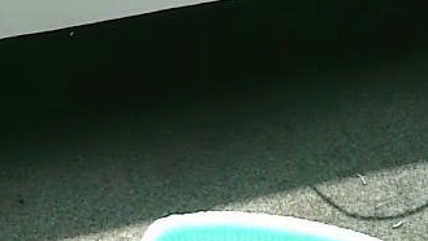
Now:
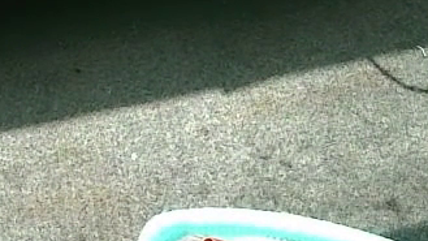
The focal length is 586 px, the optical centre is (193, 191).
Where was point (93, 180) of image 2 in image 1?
out of view
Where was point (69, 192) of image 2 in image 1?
out of view
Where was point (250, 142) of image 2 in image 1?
out of view
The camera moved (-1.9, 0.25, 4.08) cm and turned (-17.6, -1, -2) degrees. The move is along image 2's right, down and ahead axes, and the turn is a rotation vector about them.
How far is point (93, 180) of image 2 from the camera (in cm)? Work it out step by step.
Same point in image 1: out of view, so can't triangulate
Depth by eye ≈ 23.6 cm
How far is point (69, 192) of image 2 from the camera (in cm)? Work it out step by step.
Same point in image 1: out of view, so can't triangulate
Depth by eye ≈ 23.6 cm
